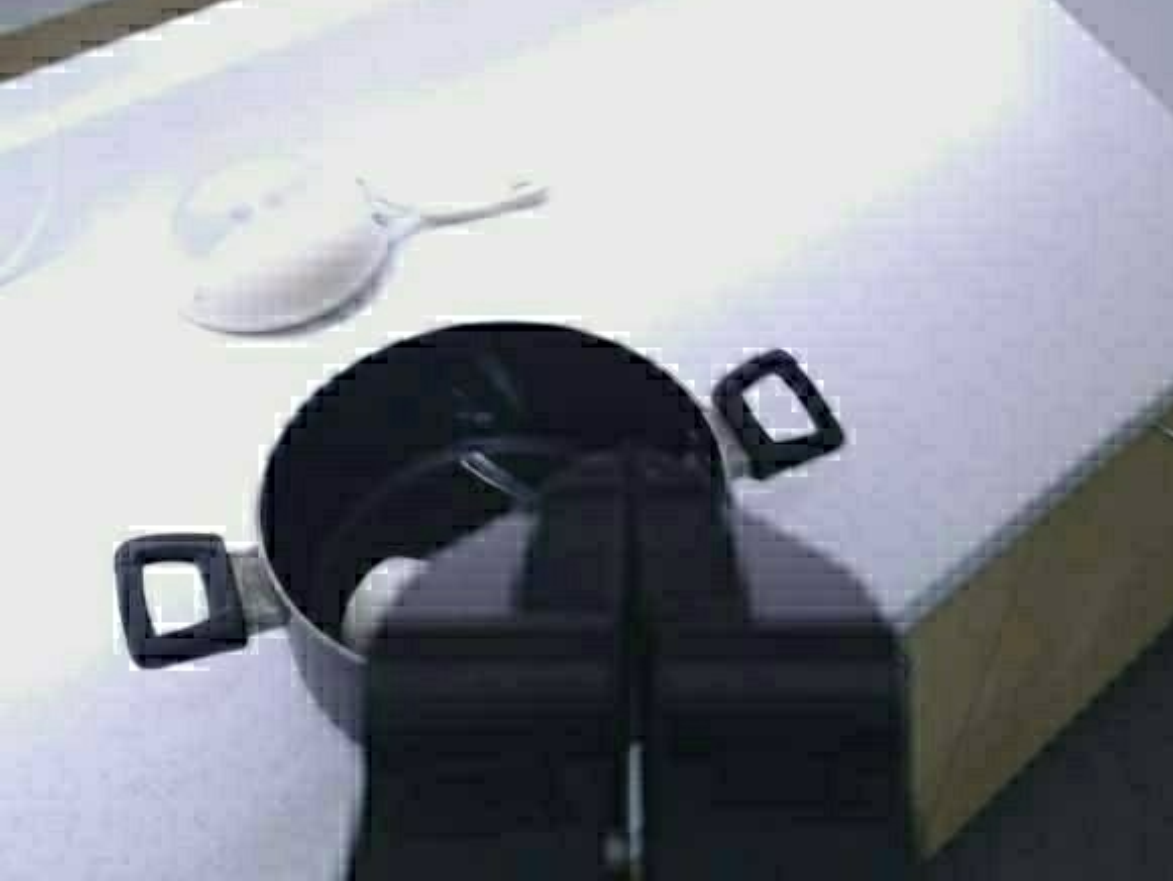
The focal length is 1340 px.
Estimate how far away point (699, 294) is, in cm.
86.8
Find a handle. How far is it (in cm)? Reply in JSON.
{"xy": [770, 455], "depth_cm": 66.8}
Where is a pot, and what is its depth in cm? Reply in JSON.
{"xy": [447, 427], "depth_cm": 74.5}
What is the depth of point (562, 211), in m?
0.920
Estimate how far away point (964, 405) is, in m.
0.808
